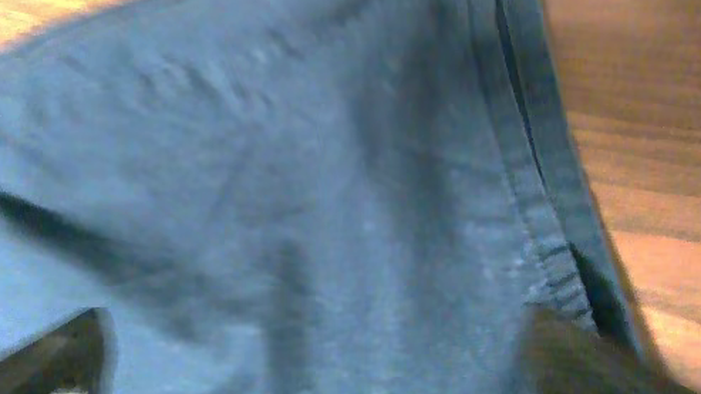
The distance between the camera and the spot at 66,59 comes out to 0.231 metres.
In camera coordinates, the spot at 684,305 has a depth of 0.180 metres.
The depth of the spot at 300,296 is 0.208 metres.
Measured from the camera, the cloth at 286,206 is 0.209 metres away.
